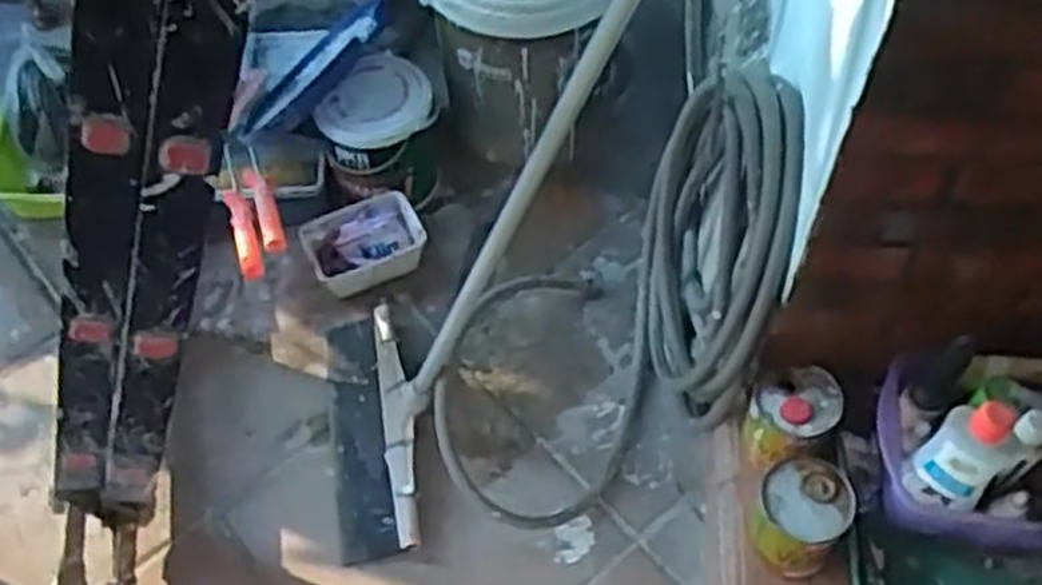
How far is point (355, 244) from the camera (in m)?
1.597
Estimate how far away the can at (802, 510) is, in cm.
116.0
